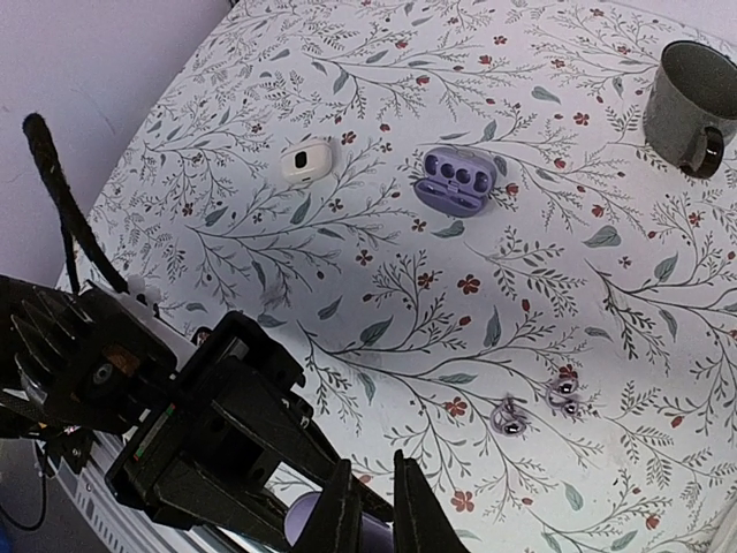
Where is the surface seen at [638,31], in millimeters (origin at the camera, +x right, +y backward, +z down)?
(321, -330, -290)

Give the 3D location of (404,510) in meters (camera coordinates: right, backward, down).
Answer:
(0.007, -0.068, 0.047)

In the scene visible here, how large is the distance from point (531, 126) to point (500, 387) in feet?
0.783

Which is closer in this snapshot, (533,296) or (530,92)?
(533,296)

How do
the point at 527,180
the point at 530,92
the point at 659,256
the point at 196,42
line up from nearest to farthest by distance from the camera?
the point at 659,256 → the point at 527,180 → the point at 530,92 → the point at 196,42

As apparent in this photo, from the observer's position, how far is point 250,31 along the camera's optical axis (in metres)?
0.529

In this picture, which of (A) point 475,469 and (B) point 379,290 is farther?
(B) point 379,290

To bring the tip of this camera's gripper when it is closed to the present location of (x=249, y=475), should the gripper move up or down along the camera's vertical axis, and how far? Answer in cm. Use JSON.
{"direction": "down", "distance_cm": 3.3}

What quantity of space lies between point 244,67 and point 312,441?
534 millimetres

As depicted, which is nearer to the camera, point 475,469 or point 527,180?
point 475,469

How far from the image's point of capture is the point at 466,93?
0.365 m

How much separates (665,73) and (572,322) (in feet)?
0.702

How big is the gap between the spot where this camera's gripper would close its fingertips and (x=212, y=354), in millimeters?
95

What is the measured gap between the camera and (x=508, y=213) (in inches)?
12.36

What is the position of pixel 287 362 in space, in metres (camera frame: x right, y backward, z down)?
(-0.039, -0.179, 0.041)

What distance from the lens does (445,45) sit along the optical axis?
396 millimetres

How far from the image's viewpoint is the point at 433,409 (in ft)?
0.930

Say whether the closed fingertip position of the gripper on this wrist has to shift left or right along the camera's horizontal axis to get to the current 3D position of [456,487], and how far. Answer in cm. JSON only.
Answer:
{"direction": "right", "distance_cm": 6.3}

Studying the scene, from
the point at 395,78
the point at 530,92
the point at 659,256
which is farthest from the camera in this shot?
the point at 395,78

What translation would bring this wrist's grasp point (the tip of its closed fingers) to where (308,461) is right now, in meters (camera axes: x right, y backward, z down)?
(-0.023, -0.032, 0.013)

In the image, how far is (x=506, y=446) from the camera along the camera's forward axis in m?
0.258

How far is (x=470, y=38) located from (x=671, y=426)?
43.9cm

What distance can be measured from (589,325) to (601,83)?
253 mm

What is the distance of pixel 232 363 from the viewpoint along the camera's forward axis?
0.145m

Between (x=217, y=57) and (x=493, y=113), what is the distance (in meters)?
0.450

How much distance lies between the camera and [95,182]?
55.9cm

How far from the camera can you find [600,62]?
332mm
